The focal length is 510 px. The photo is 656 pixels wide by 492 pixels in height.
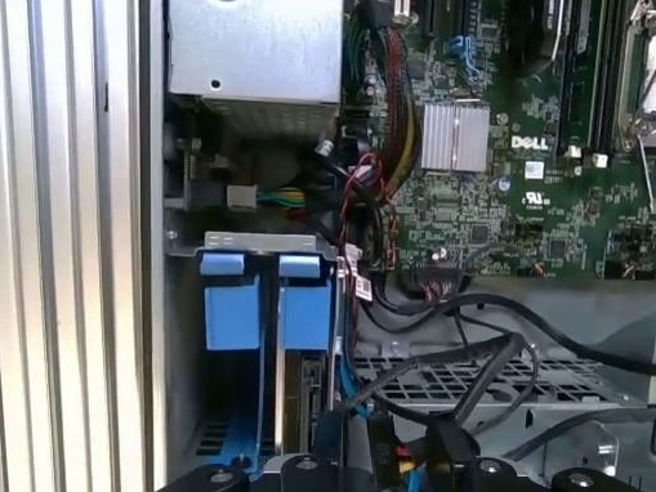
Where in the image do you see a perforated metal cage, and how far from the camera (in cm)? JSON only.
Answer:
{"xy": [450, 379], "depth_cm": 31.6}

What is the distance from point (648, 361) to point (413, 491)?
16.9 cm

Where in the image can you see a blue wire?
(410, 490)

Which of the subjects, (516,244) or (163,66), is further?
(516,244)

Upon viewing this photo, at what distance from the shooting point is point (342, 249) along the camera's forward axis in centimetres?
28.1

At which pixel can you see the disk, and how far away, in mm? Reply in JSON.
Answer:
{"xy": [311, 406], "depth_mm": 218}

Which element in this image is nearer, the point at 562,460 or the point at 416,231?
the point at 562,460

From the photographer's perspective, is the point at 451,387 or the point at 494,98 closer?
the point at 451,387

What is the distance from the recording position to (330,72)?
193 millimetres

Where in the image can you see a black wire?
(482, 388)

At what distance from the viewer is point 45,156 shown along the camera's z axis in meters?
0.34

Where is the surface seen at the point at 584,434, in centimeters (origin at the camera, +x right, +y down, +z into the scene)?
(12.9, 9.5, 24.5)

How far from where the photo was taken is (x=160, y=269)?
0.636 feet

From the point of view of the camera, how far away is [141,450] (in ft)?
1.18

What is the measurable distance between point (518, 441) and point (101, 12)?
0.37 metres

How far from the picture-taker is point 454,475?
4.71 inches

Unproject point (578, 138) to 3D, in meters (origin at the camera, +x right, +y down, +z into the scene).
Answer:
(0.162, -0.070, 0.328)

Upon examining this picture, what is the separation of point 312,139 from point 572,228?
0.645 feet

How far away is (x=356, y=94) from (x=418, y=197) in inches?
3.08

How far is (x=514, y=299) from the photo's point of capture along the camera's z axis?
37.0 cm

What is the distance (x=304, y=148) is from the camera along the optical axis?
1.084ft
